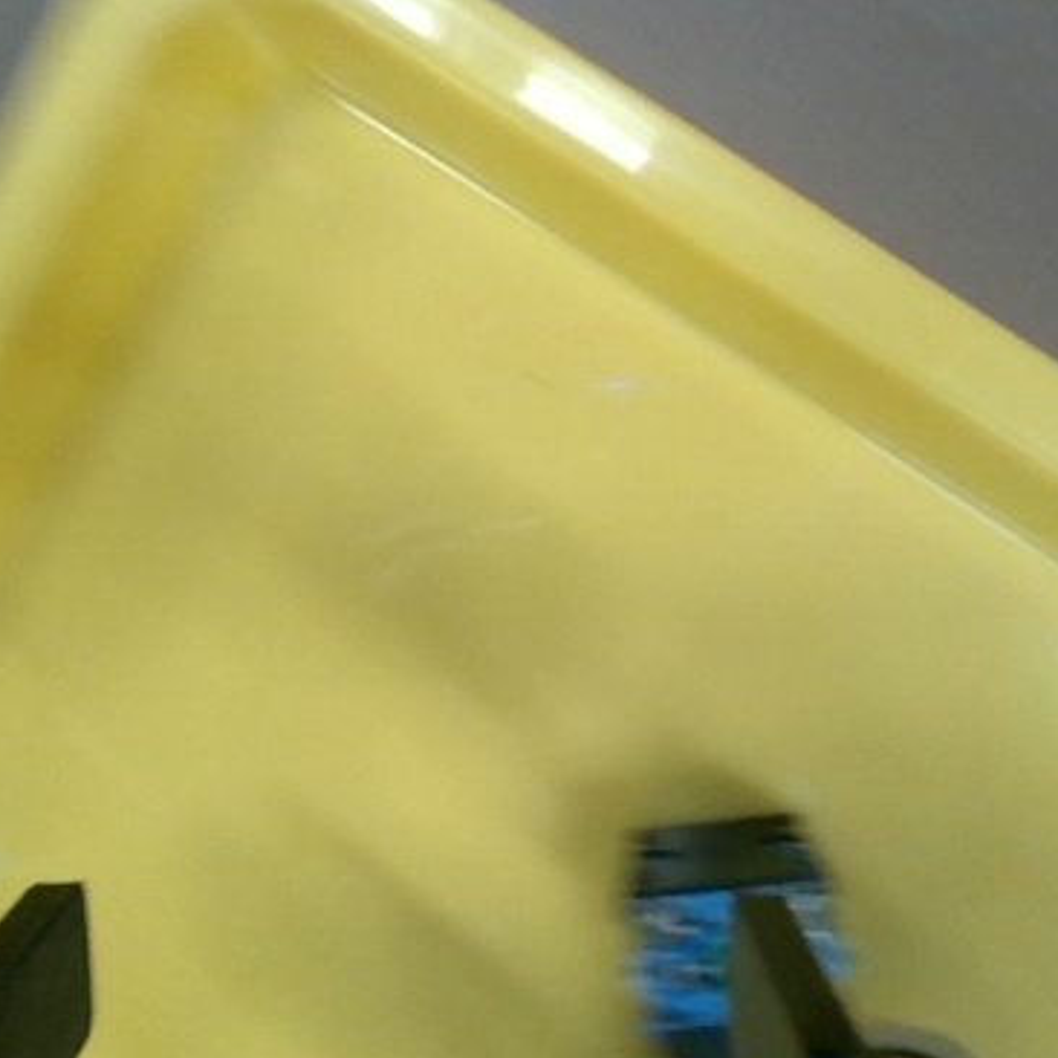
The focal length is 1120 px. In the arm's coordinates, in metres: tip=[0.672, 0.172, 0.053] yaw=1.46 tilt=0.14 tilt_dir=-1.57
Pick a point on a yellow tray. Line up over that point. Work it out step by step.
Yellow tray: at (385, 484)
Going straight down, the gripper lands at: (476, 773)
Error right in the picture: about -0.016 m
Error up in the picture: about 0.058 m
Picture right, in the arm's axes = (cos(yaw), sin(yaw)) = (cos(1.46), sin(1.46)) = (0.111, 0.994)
Picture up, in the arm's axes = (-sin(yaw), cos(yaw)) = (-0.994, 0.111)
Move = error right * picture right + error up * picture up = -0.016 * (0.111, 0.994) + 0.058 * (-0.994, 0.111) = (-0.059, -0.009) m
New position = tip + move = (0.672, 0.172) + (-0.059, -0.009) = (0.613, 0.163) m
Length of the move = sqrt((-0.059)^2 + (-0.009)^2) = 0.060 m
Lined up before the move (within 0.02 m)? 0.060 >= 0.02, so no
